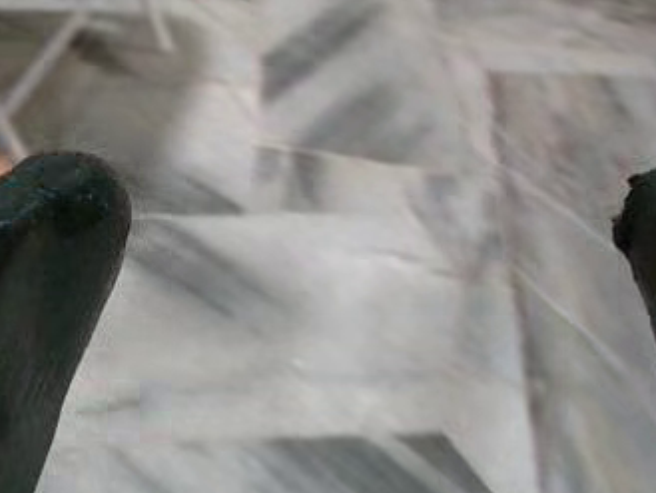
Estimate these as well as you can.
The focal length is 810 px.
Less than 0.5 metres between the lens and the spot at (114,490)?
No.
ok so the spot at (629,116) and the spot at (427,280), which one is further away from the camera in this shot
The spot at (629,116).
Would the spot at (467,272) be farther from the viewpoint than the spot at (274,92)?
No.
